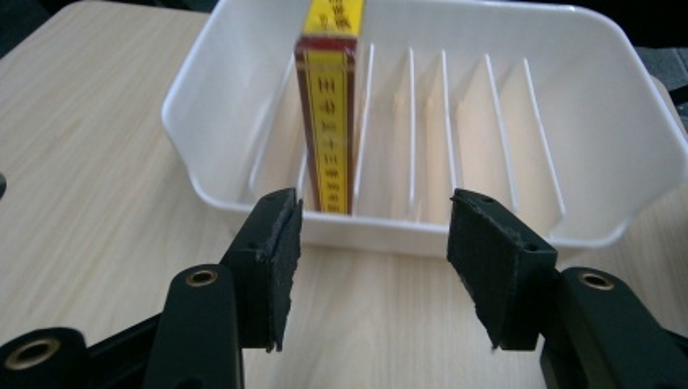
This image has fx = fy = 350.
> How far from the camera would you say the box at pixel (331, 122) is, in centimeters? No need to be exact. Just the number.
16
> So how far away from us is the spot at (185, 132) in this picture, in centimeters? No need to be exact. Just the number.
19
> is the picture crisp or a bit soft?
a bit soft and grainy
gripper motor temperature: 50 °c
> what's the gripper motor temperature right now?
the gripper motor is at 50 °c.
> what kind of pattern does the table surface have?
light wood grain
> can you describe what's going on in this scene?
a black two-fingered gripper is open in front of a white plastic tray with slots on a pale wooden table. a slim yellow and dark red box with black characters stands upright in one of the slots, and the other slots look empty.
